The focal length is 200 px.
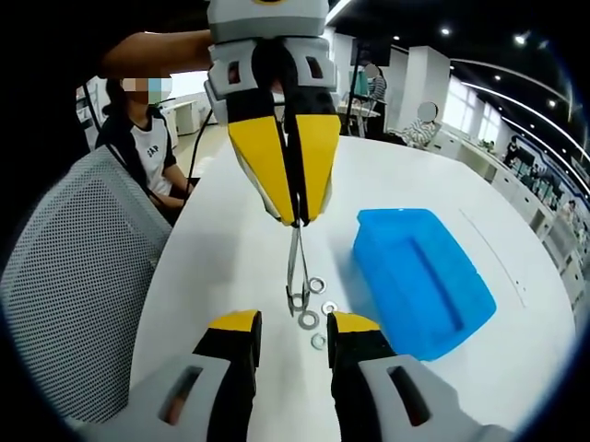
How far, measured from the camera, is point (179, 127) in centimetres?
302.5

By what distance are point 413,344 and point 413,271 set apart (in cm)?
11.9

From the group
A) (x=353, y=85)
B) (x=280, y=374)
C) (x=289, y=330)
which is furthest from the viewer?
(x=353, y=85)

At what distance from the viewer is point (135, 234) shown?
0.186m

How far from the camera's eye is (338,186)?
354mm

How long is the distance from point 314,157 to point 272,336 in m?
0.146

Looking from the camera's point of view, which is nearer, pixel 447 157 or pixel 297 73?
pixel 297 73

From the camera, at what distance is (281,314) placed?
6.53 inches

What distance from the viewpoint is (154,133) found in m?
0.538

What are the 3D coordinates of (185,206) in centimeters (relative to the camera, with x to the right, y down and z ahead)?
(-17.9, -2.9, 27.7)

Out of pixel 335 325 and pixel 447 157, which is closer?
pixel 335 325

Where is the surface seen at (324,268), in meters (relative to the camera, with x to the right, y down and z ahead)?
(0.030, 0.048, 0.211)

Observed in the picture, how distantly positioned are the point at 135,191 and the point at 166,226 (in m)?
0.070

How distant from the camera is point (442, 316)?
0.157 m

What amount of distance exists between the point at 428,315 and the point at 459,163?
1.008 meters

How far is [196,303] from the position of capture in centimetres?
16.2

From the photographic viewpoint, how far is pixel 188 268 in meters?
0.192

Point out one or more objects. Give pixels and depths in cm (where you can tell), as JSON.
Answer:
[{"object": "table", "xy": [225, 257], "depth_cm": 21.1}, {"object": "tweezers", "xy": [297, 263]}, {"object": "washers", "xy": [304, 320], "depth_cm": 16.2}]
